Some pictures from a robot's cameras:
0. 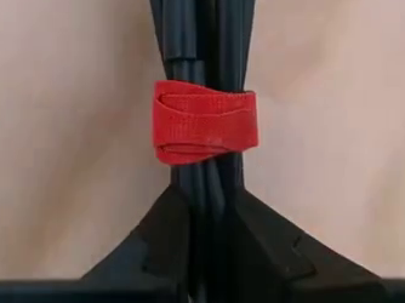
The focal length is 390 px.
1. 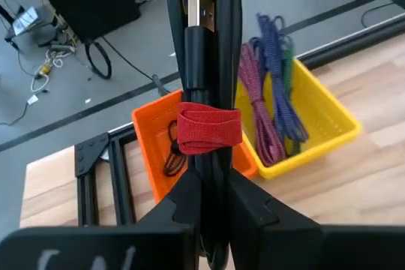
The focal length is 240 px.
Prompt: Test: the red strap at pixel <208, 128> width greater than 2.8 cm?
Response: Nope

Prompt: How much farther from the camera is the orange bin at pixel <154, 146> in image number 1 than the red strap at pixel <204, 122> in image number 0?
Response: 26 cm

